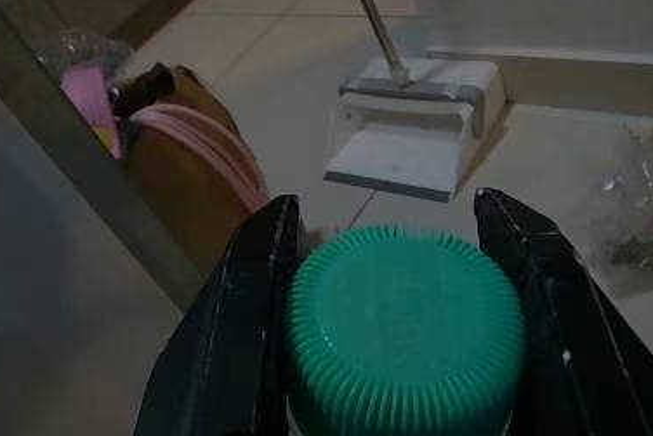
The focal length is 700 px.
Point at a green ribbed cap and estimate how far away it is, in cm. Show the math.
Position in the image: (403, 318)
Edges: (290, 356), (521, 356)
Apparent span = 521 - 290 = 231 px
True span ≈ 2.5 cm
Depth = focal length × true span / apparent span = 700 × 2.5 / 231 = 7.6 cm
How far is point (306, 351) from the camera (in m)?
0.073
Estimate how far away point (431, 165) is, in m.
0.940
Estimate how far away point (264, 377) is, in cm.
6.8
